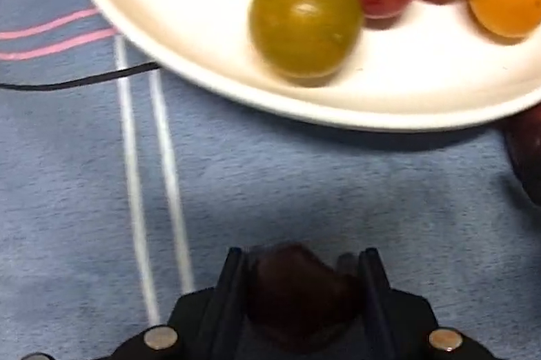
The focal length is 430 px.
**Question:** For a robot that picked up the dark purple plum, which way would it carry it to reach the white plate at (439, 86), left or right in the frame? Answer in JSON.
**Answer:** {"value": "right"}

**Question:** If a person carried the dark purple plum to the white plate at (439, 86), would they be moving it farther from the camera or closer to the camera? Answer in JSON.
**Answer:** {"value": "farther"}

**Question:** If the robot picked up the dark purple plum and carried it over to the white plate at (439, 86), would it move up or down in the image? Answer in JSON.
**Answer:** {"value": "up"}

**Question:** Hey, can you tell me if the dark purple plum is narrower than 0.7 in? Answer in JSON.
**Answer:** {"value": false}

